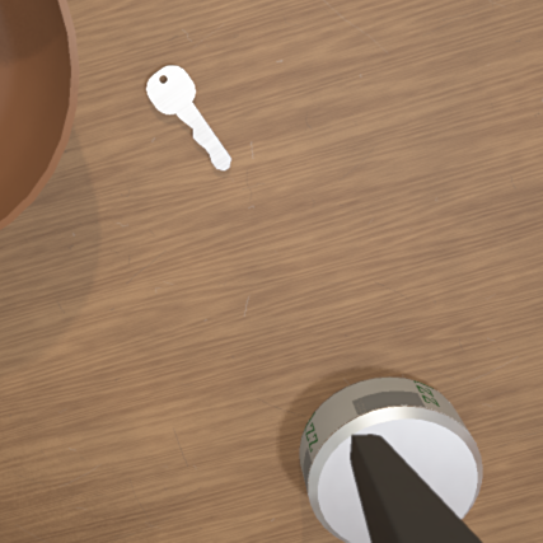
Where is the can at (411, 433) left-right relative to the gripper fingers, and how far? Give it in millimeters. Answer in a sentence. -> Measured left/right from the fingertips, the can at (411, 433) sits 114 millimeters right.
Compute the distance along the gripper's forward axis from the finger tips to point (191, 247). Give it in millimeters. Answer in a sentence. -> Counting only the direction the gripper points, point (191, 247) is ahead of the jaw tips by 218 millimeters.
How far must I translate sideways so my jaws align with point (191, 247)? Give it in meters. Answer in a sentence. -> For the fingers to line up with point (191, 247), the hand should shift 0.011 meters right.
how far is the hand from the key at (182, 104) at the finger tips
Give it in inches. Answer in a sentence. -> Distance from the claw tips to the key at (182, 104) is estimated at 8.5 inches.
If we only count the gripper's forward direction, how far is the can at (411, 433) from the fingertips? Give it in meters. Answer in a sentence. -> The forward offset of the can at (411, 433) from the gripper's fingertips along the tool axis is 0.185 meters.
